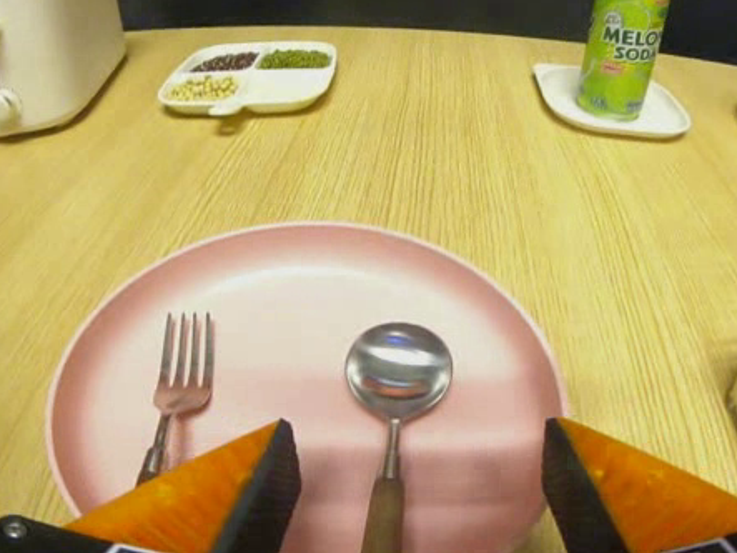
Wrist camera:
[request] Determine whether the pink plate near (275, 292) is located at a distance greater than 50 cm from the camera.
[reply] no
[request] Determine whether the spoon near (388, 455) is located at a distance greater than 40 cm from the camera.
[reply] no
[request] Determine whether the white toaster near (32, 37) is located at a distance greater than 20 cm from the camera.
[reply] yes
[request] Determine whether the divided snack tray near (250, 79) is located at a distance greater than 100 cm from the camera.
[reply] no
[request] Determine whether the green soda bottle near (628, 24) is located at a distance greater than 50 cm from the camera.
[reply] no
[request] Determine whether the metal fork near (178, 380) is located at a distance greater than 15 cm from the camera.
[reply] yes
